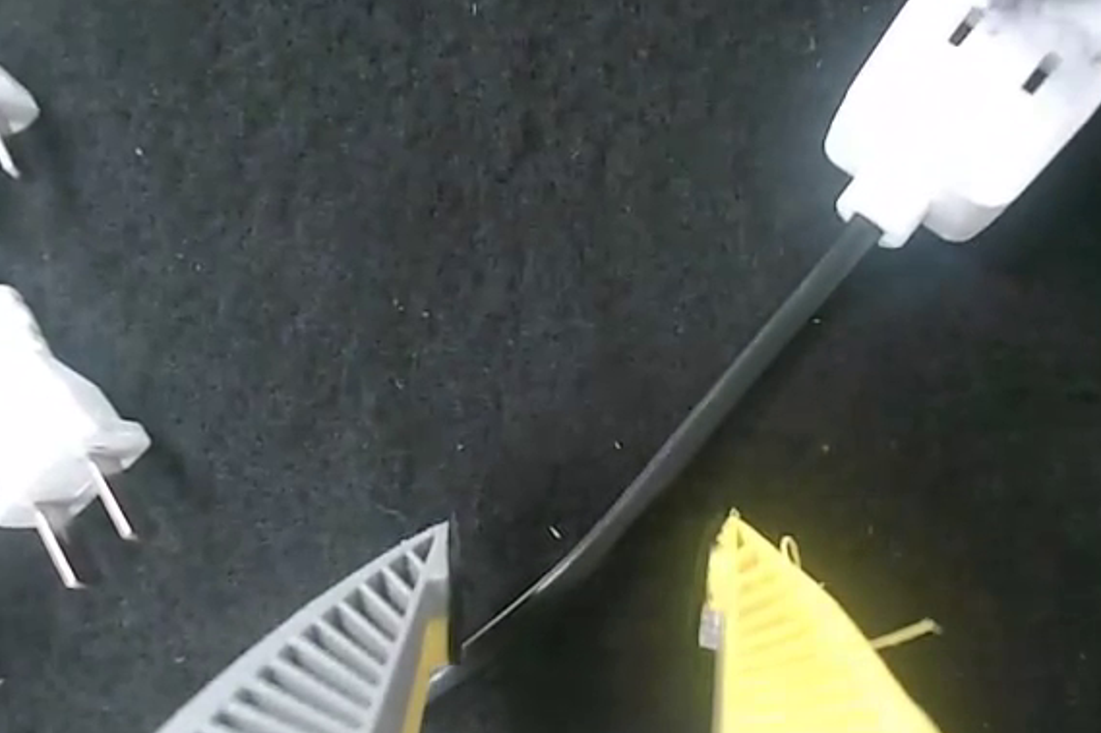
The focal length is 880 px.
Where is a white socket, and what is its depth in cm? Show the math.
Pixel: (976, 95)
Endpoints: (904, 6), (1069, 138)
Size in the image = sqrt((1069 - 904)^2 + (138 - 6)^2) = 211 px
Actual size: about 3.1 cm
Distance from the camera = focal length * actual size / size in the image = 880 * 3.1 / 211 = 12.9 cm
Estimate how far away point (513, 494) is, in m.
0.139
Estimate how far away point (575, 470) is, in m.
0.138
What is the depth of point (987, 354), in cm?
13.3
